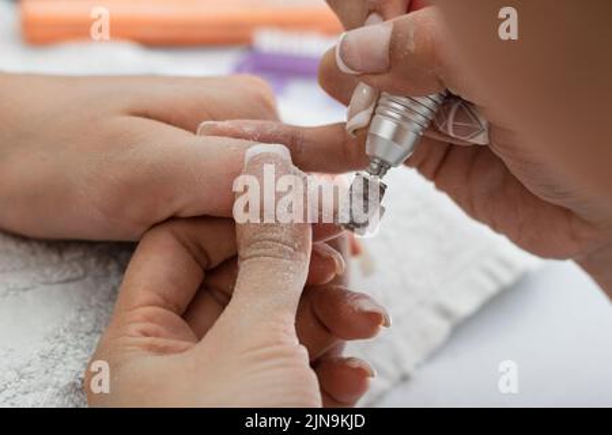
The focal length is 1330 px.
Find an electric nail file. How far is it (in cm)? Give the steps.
Position in the image: (391, 146)
Edge pixels: (347, 229), (416, 97)
Size in the image = √((416 − 347)² + (229 − 97)²) = 149 px
Actual size ≈ 4.0 cm
Depth = focal length × actual size / size in the image = 1330 × 4.0 / 149 = 35.7 cm
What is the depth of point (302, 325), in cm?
38.6
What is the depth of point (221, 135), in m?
0.381
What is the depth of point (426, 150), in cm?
43.1
